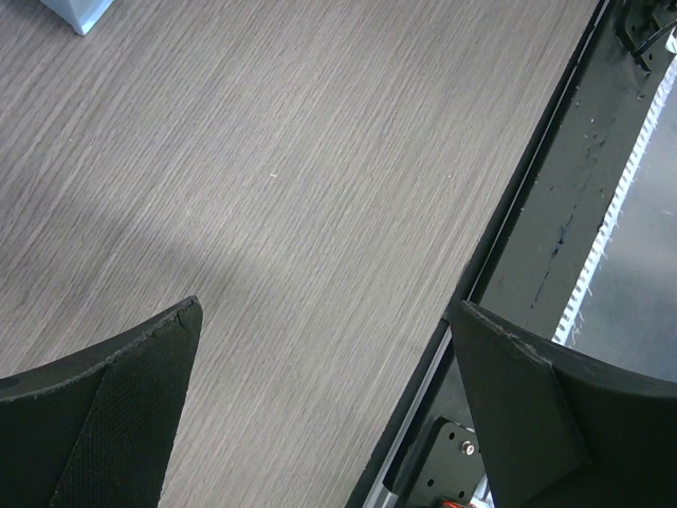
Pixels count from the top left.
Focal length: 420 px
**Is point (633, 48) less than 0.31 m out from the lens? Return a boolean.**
false

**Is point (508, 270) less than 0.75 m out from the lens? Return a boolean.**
true

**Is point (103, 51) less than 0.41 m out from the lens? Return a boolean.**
true

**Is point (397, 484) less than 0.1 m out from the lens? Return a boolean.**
false

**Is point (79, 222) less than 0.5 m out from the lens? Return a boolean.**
true

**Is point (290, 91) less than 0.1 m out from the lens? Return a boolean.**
false

